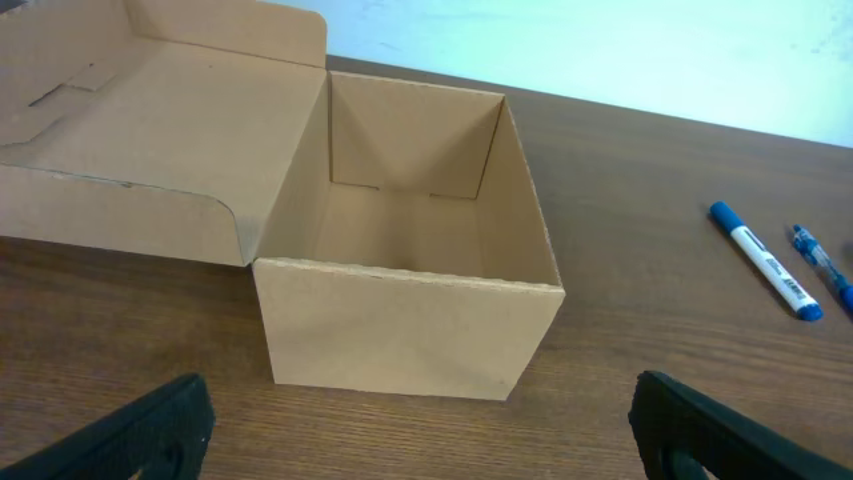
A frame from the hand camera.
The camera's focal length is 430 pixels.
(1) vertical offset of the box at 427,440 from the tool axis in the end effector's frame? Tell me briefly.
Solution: Shift 12.6 centimeters down.
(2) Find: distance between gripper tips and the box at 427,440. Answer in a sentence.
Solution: The Euclidean distance from the gripper fingertips to the box at 427,440 is 15.5 centimeters.
